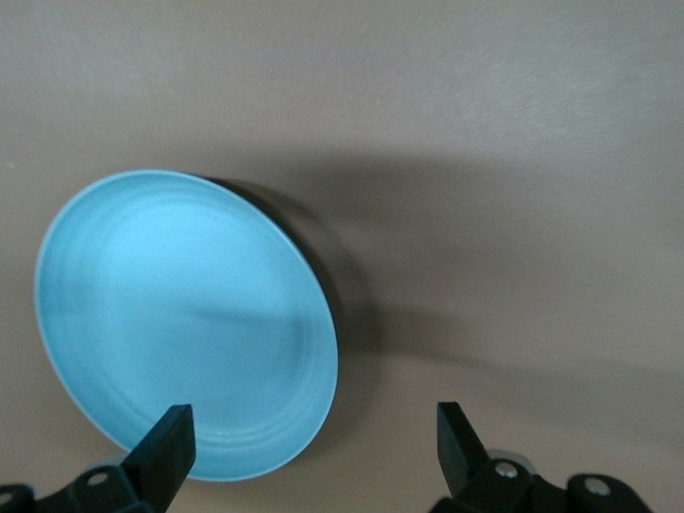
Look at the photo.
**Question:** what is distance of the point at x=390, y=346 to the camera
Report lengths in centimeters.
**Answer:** 24.1 cm

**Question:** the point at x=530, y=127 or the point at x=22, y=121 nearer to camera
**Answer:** the point at x=530, y=127

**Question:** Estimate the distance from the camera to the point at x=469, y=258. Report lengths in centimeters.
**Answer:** 21.7 cm

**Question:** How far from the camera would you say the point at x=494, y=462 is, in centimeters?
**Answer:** 10.9 cm

